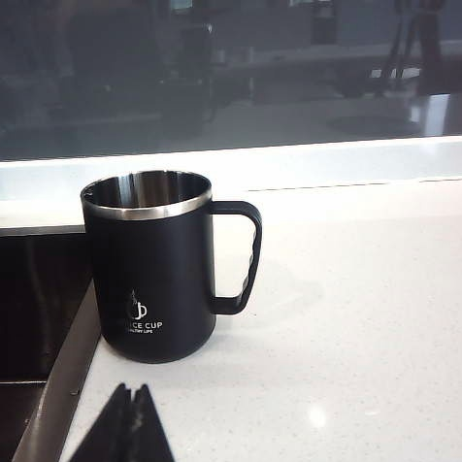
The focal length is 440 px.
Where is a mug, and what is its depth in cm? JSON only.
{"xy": [148, 218], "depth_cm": 24.5}
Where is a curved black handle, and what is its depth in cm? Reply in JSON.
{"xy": [227, 306], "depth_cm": 29.8}
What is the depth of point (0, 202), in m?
0.62
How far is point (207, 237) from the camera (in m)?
0.28
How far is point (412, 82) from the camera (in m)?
0.57
